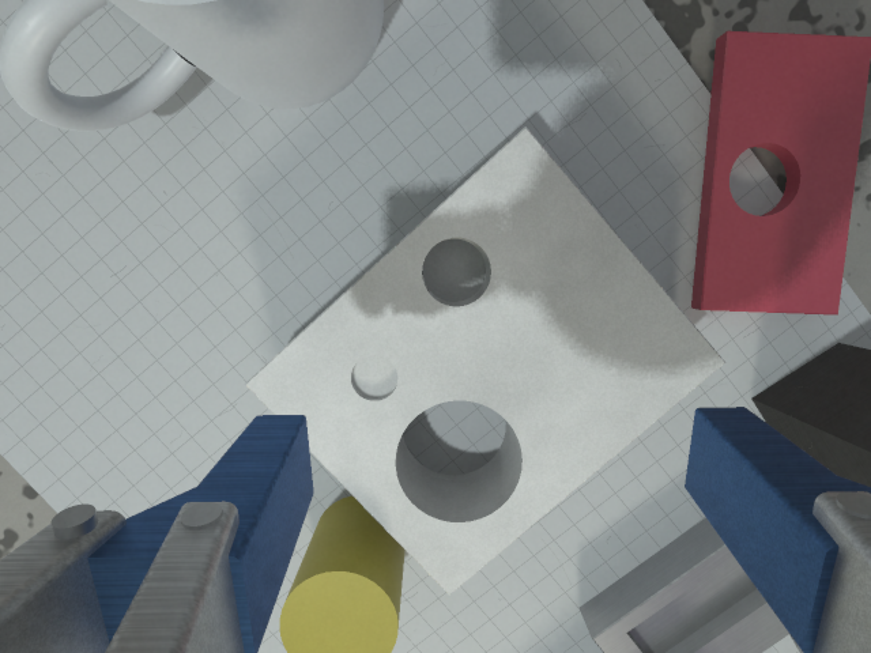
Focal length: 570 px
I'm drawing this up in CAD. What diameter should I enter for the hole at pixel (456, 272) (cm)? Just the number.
2
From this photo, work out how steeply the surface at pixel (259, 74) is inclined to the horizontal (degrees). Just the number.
89
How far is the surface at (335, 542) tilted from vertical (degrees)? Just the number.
0
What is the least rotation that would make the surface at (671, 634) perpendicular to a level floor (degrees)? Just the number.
90
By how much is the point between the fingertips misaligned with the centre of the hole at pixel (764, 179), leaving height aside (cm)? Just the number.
13
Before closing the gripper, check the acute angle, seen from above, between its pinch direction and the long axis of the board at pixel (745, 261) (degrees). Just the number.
87
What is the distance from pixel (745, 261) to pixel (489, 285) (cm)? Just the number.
10
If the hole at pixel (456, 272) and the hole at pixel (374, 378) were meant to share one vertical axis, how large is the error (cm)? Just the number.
4
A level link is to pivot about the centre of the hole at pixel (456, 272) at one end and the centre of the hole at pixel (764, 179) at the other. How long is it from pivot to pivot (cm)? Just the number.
12
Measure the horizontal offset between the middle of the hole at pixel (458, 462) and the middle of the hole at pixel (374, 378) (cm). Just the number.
4
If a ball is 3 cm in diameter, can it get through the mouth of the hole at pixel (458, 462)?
Yes.
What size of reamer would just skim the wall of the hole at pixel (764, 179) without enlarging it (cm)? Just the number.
3
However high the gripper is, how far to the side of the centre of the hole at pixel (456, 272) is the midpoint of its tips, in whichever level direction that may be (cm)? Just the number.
3
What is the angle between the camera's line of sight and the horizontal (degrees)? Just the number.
83
